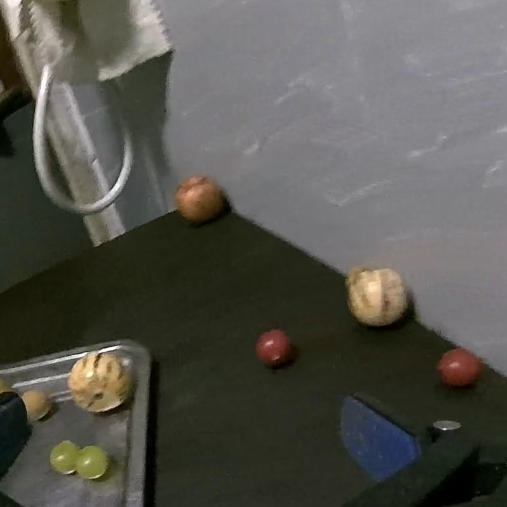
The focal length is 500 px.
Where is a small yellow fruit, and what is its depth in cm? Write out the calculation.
Position in the image: (377, 298)
Opposite edges: (377, 269), (377, 326)
Apparent span = 326 - 269 = 57 px
Real span ~ 4.8 cm
Depth = focal length * real span / apparent span = 500 * 4.8 / 57 = 42.1 cm
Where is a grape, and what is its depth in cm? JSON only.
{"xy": [63, 456], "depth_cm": 36.8}
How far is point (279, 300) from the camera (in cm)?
48.9
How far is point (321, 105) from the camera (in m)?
0.40
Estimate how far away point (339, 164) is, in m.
0.42
